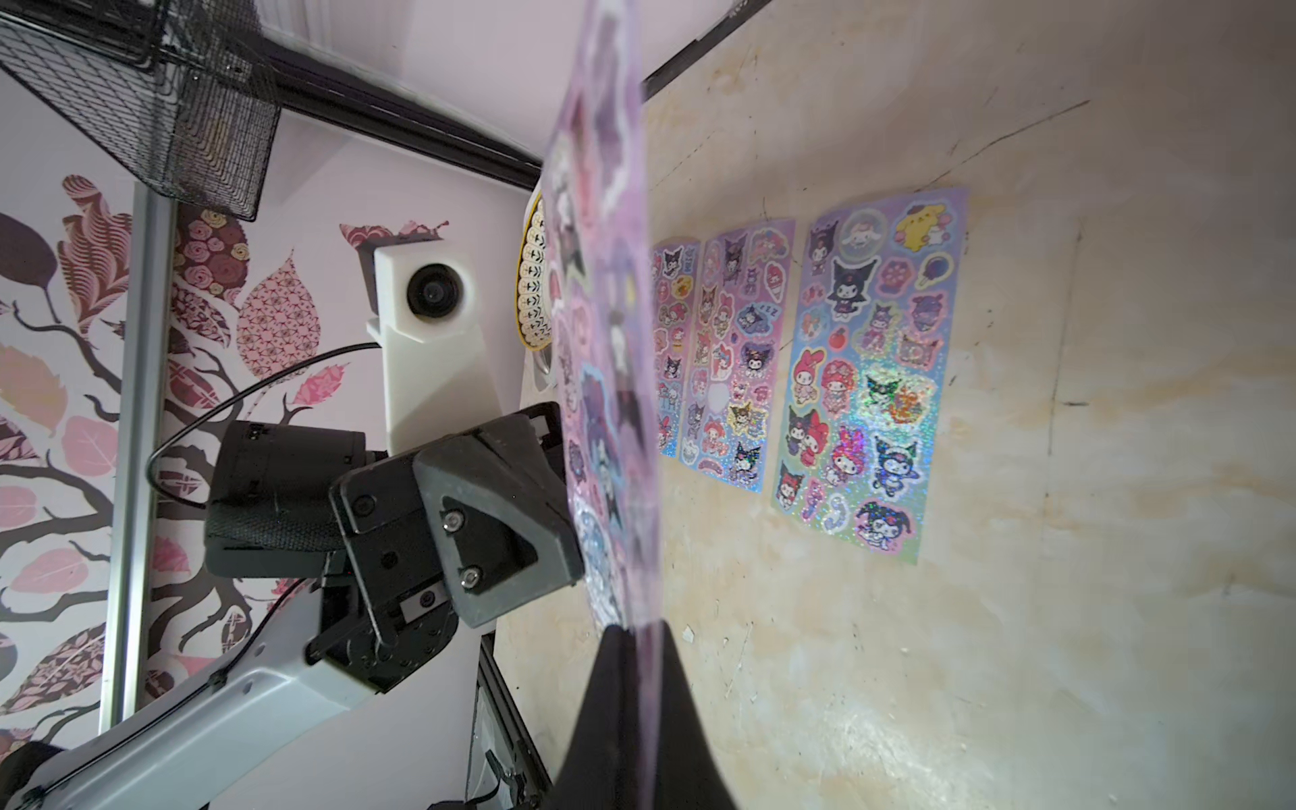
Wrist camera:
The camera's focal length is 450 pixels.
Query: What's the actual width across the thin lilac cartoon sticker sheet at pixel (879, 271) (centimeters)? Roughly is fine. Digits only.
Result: 8
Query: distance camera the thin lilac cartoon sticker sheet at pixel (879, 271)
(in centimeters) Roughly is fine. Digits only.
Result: 24
